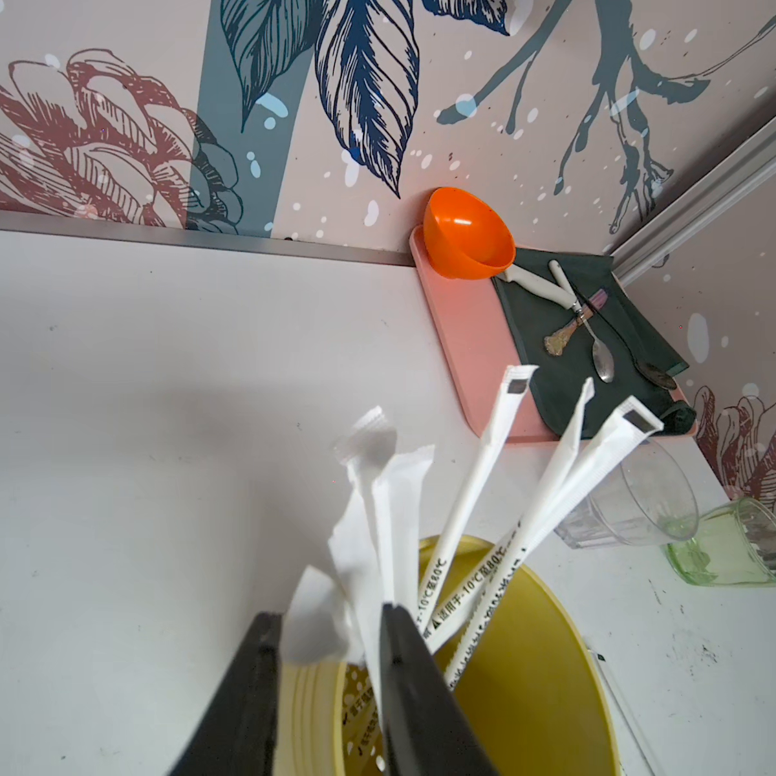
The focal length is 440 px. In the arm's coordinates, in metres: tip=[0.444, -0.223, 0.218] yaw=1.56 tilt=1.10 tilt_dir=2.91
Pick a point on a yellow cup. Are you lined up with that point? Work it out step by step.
Yellow cup: at (528, 693)
Going straight down, the gripper lands at: (194, 666)
Offset right in the picture: about 0.128 m
Offset up in the picture: about -0.013 m
Picture right, in the arm's axes = (cos(yaw), sin(yaw)) = (cos(1.56), sin(1.56)) = (0.011, 1.000)
Picture up, in the arm's axes = (-sin(yaw), cos(yaw)) = (-1.000, 0.011)
Move = offset right * picture right + offset up * picture up = 0.128 * (0.011, 1.000) + (-0.013) * (-1.000, 0.011) = (0.014, 0.128) m
New position = tip + move = (0.444, -0.223) + (0.014, 0.128) = (0.458, -0.095) m
Distance to move = sqrt(0.014^2 + 0.128^2) = 0.129 m
Lined up (within 0.02 m)? 0.129 >= 0.02, so no
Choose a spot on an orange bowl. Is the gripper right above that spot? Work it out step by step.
Orange bowl: at (459, 262)
Going straight down, the gripper lands at: (194, 666)
Offset right in the picture: about 0.209 m
Offset up in the picture: about 0.341 m
Picture right, in the arm's axes = (cos(yaw), sin(yaw)) = (cos(1.56), sin(1.56)) = (0.011, 1.000)
Picture up, in the arm's axes = (-sin(yaw), cos(yaw)) = (-1.000, 0.011)
Move = offset right * picture right + offset up * picture up = 0.209 * (0.011, 1.000) + 0.341 * (-1.000, 0.011) = (-0.339, 0.213) m
New position = tip + move = (0.444, -0.223) + (-0.339, 0.213) = (0.105, -0.010) m
Distance to move = sqrt((-0.339)^2 + 0.213^2) = 0.400 m
Lined up (within 0.02 m)? 0.400 >= 0.02, so no
